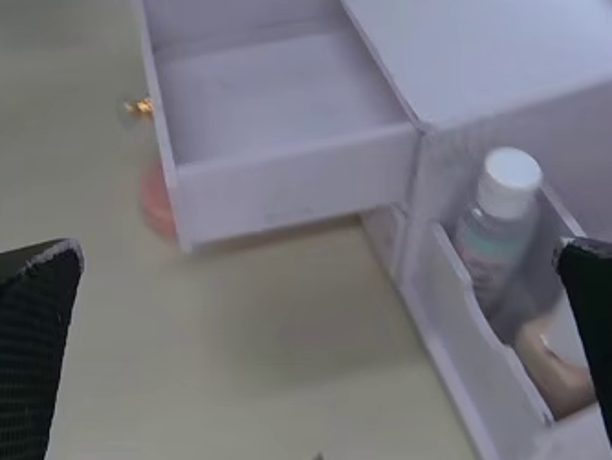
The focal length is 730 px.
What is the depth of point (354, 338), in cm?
36.4
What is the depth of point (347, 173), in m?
0.311
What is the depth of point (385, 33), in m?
0.333
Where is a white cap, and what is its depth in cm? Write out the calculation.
Location: (508, 184)
Edge pixels: (499, 219), (520, 150)
Apparent size = sqrt((520 - 499)**2 + (219 - 150)**2) = 72 px
True size ~ 2.8 cm
Distance = focal length * true size / apparent size = 730 * 2.8 / 72 = 28.4 cm
